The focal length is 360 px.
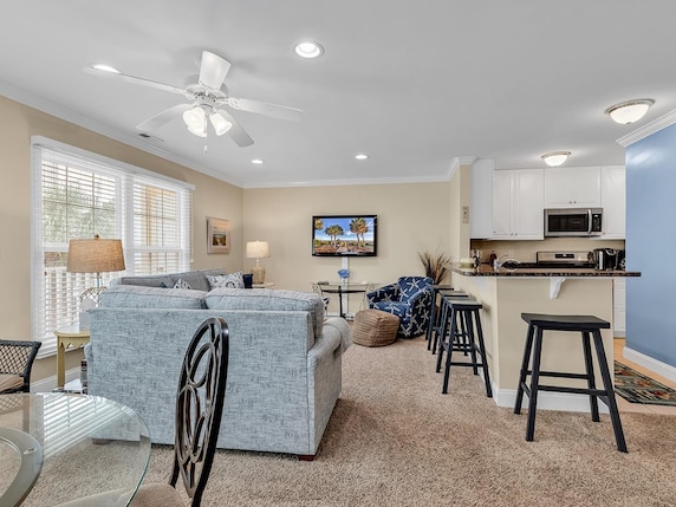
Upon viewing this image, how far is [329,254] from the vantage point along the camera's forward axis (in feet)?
19.6

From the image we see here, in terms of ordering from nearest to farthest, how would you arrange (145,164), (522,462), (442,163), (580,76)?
1. (522,462)
2. (580,76)
3. (145,164)
4. (442,163)

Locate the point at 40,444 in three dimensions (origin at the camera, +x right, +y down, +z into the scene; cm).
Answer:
(-89, 57, 107)

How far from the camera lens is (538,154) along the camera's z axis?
4.43 m

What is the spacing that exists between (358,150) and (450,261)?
7.54 ft

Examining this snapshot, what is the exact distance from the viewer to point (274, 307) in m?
2.05

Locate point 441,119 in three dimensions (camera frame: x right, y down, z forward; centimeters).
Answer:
(95, -123, 331)

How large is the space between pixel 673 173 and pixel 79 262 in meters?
4.98

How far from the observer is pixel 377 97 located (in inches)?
111

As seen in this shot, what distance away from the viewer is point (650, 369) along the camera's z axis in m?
3.42

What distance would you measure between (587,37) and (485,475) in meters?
2.45

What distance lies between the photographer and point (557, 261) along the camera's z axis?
5323 millimetres

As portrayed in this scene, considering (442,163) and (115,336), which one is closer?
(115,336)

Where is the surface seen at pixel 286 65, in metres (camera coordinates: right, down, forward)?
(-0.33, -1.22, 2.32)

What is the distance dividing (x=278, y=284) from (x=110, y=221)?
2.97 m

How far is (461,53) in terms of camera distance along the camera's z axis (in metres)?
2.19

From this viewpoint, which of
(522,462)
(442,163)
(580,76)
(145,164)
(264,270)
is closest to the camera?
(522,462)

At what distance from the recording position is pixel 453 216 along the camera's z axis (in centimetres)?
533

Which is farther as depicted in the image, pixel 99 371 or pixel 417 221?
pixel 417 221

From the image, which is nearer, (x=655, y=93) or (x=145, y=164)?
(x=655, y=93)

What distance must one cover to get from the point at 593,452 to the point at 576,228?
149 inches

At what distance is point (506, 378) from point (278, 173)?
4.18 metres

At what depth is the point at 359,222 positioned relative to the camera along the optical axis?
19.3 feet
